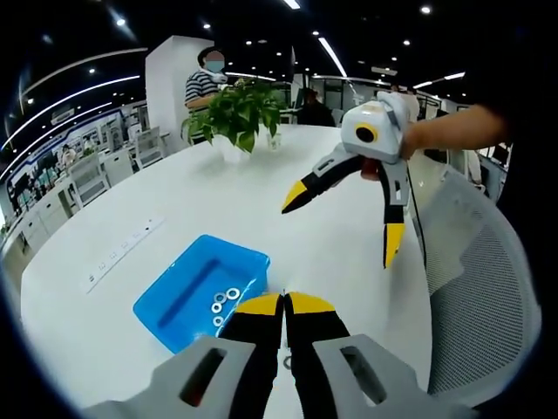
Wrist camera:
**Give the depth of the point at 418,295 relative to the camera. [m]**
0.209 metres

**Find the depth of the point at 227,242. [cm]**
25.9 centimetres

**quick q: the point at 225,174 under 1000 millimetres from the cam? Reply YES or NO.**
YES

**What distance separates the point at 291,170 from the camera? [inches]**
24.6 inches

